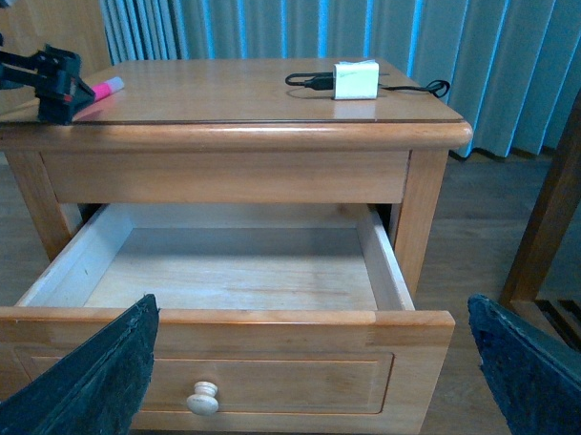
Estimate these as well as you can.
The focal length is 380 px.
Prompt: Does aligning the hand with the drawer @ (208, 318) involve moving right?
Response: no

Prompt: How far to go forward till I'm level with the white charger @ (357, 78)? Use centimetres. Reply in plain English.
Response: About 36.1 centimeters.

Prompt: What about the round knob @ (202, 398), within 10 centimeters of the jaw tips?
Response: no

Prompt: Gripper vs the drawer @ (208, 318) in the camera picture: move up or move down to point straight at it? Reply in plain English.
Response: Down, toward the drawer @ (208, 318).

Prompt: How far forward until the jaws are level with the drawer @ (208, 318)? Use centimetres. Reply in plain English.
Response: 12.2 centimeters from the fingertips.

Prompt: Is the white charger @ (357, 78) left or right of the robot hand? Reply in plain English.
Response: Right for the white charger @ (357, 78).

